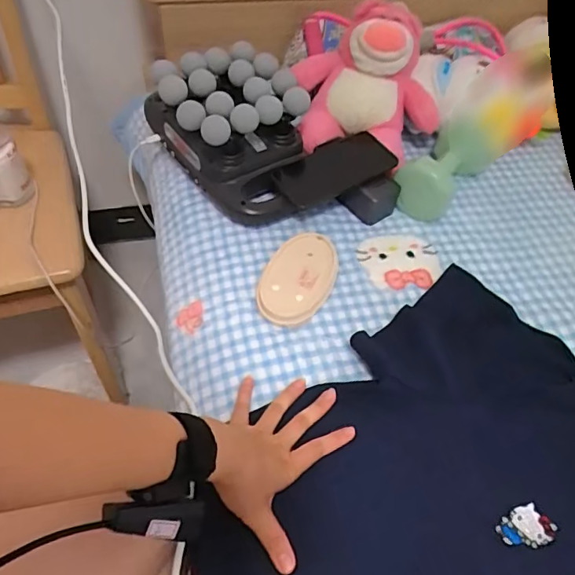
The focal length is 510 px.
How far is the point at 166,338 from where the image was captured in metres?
0.608

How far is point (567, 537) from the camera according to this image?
45.1 cm

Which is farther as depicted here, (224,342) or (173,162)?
(173,162)

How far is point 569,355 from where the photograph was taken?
0.536 meters

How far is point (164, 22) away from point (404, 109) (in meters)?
0.380

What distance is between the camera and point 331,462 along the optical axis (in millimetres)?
477

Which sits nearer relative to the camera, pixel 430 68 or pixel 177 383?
pixel 177 383

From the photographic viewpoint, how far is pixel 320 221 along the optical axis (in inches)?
26.38

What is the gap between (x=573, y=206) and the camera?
2.467 feet

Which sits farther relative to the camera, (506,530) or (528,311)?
(528,311)

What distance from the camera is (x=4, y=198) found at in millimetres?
737

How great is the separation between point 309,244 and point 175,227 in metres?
0.185

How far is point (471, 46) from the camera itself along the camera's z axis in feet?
2.746

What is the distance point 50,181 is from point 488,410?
85.5 cm

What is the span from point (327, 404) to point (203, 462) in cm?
18.0

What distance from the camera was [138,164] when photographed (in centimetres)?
84.9

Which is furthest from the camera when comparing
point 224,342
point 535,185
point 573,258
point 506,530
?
point 535,185

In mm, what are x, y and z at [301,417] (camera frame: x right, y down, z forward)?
(13, 127, 496)

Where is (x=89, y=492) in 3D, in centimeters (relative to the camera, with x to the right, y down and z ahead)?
(-12.8, 13.2, 32.9)

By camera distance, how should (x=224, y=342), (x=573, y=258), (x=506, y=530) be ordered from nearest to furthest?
(x=506, y=530) → (x=224, y=342) → (x=573, y=258)

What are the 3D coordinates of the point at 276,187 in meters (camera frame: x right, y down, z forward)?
(-0.015, -0.134, 0.679)

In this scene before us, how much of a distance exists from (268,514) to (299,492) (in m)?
0.038

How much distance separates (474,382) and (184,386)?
0.308 metres
